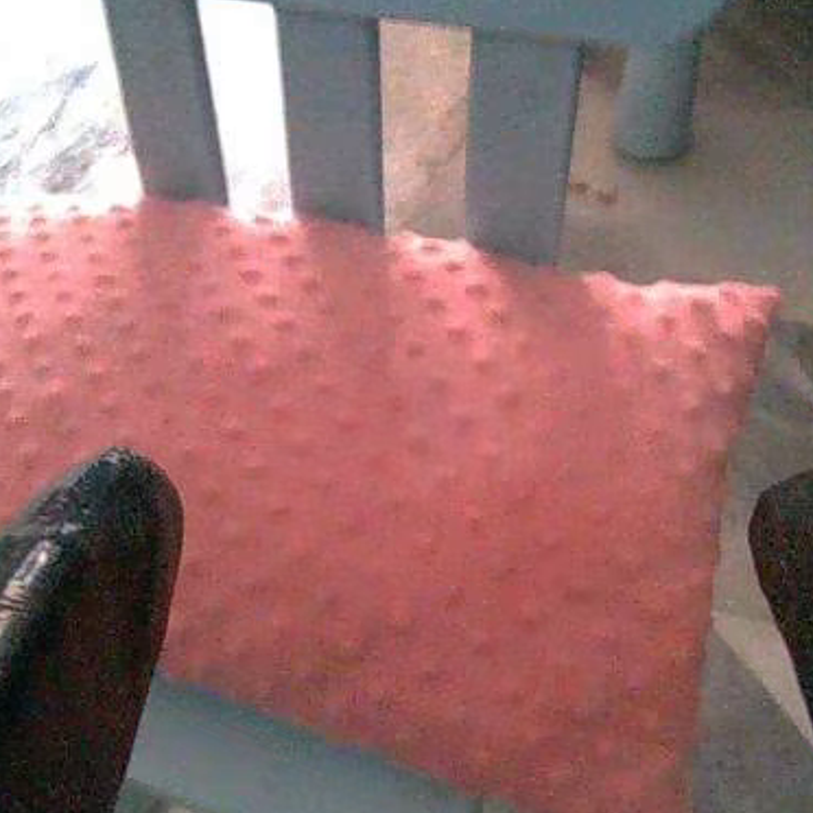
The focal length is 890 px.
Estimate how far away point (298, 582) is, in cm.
33.0
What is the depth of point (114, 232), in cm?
44.7
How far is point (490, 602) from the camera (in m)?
0.320
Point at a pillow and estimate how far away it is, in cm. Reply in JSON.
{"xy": [331, 479], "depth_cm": 34.0}
